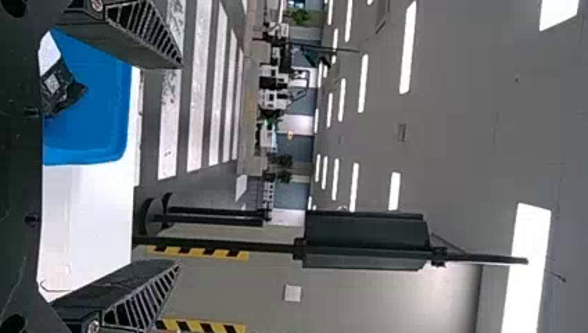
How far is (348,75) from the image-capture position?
25.674 ft

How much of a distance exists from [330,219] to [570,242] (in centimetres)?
137.9

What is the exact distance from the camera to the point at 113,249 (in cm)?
45.7

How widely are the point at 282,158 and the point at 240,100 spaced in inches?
217.83

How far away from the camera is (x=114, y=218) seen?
18.02 inches

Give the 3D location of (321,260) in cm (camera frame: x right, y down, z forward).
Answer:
(14.2, 51.8, 163.0)

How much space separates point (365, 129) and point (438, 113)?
2807 mm

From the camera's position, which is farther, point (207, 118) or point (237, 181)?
point (237, 181)

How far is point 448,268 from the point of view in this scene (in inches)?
91.84

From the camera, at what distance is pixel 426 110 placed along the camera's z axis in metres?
3.56

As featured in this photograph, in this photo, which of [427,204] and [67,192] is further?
[427,204]

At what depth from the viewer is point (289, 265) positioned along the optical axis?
7.450ft

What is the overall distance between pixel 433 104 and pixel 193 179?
9.281ft

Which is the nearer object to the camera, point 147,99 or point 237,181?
point 147,99

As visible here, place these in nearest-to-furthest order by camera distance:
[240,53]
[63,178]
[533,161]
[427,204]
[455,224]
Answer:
[63,178], [533,161], [455,224], [427,204], [240,53]

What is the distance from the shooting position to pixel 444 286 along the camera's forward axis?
7.631 ft

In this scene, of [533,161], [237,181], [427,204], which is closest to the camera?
[533,161]

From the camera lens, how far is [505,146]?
2260 mm

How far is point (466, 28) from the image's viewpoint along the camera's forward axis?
9.367 ft

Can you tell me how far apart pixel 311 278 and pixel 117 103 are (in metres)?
2.18

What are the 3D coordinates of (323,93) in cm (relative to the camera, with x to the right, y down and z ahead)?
(105.8, -260.3, 1097.3)

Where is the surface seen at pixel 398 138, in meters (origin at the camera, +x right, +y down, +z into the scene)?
(1.501, -0.388, 4.335)

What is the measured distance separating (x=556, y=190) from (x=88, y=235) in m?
2.35
